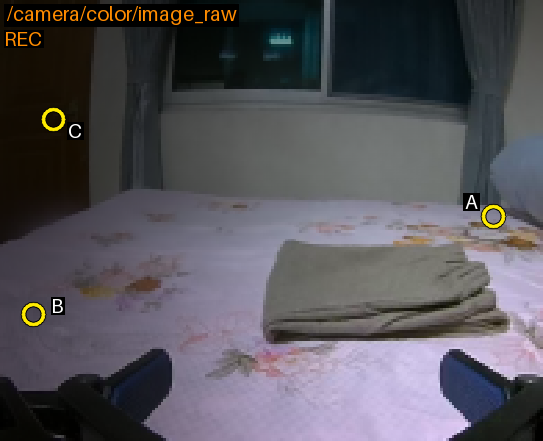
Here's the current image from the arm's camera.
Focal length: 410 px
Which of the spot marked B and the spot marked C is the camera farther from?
It would be the spot marked C.

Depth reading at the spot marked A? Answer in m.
Roughly 1.297 m.

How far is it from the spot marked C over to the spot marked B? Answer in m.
roughly 1.890 m

